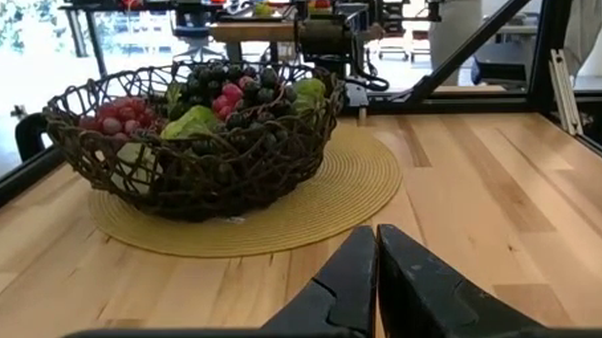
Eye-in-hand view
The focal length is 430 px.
Q: Looking at this photo, what's the depth of the basket seen at 199,145 in meters?
A: 0.375 m.
Q: is pixel 142,77 further away than 0.97 m from cam
Yes or no?
A: No.
Q: Which has the larger distance to the camera, pixel 230,167 or pixel 56,1?
A: Pixel 56,1.
Q: What's the distance from my viewpoint to pixel 369,275 in meters?
A: 0.075 m.
Q: Checking: how far is pixel 1,264 from my camera right now in meters?
A: 0.396 m.
Q: which of pixel 393,208 and pixel 475,252 does the camera see from farther away
A: Pixel 393,208.
